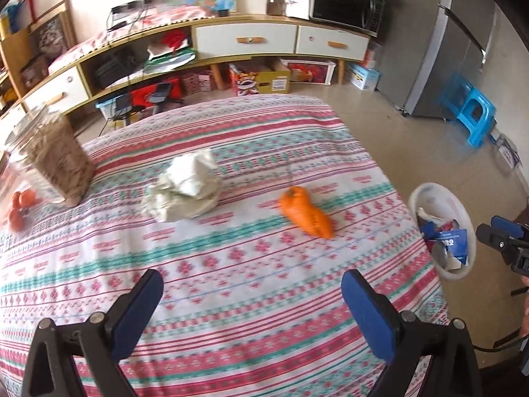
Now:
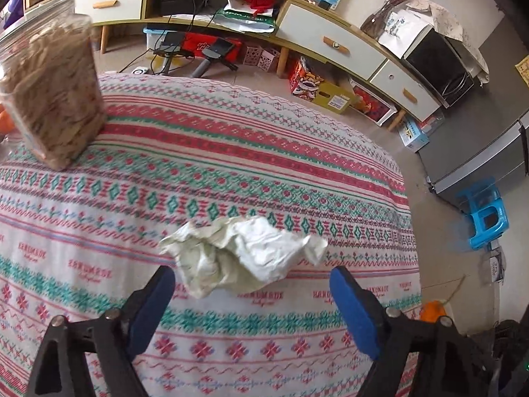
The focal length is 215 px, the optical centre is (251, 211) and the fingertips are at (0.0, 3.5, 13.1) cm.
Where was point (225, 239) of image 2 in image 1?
[167, 181]
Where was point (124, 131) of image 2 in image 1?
[107, 168]
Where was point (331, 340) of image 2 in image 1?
[291, 235]
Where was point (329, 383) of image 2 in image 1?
[310, 276]
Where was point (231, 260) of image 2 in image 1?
[181, 197]
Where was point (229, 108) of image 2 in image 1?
[167, 126]
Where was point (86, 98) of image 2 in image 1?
[78, 156]
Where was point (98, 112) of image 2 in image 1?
[88, 163]
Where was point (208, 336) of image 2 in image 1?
[187, 256]
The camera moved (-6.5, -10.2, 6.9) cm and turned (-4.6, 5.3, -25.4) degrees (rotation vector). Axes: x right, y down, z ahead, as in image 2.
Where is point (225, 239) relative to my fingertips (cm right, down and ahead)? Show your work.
Same point in image 1: (167, 181)
Lens distortion: small
Without the rotation = (167, 181) rotated by (4.6, -5.3, 25.4) degrees = (168, 122)
Disparity in y = 122 - 239 = -117 px
Pixels from centre = 122 - 211 = -89 px
Depth = (focal length * move down - pixels from centre * move ahead) / disparity = (215 * (-10.2) - (-89) * 6.9) / (-117) = (-2193 - (-614.1)) / (-117) = -1578.9 / (-117) = 13.5 cm
Right of the camera = (x - centre x) * depth / focal length = (225 - 251) * 13.5 / 215 = -1.6 cm
Down from the camera = (y - centre y) * depth / focal length = (239 - 211) * 13.5 / 215 = 1.8 cm
Offset = (right, down, depth) - fingertips = (-1.6, 1.8, 13.5) - (0.0, 3.5, 13.1) = (-1.6, -1.7, 0.4) cm
Would the fingertips close on that exact spot? maybe
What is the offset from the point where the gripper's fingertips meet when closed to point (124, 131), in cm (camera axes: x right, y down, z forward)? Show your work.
Same point in image 1: (107, 168)
Lens distortion: too large to triangulate
Depth ~ 17.5 cm
Right of the camera ~ -12.6 cm
Down from the camera ~ -7.9 cm
Offset = (right, down, depth) - fingertips = (-12.6, -7.9, 17.5) - (0.0, 3.5, 13.1) = (-12.6, -11.4, 4.4) cm
Would the fingertips close on that exact spot? no
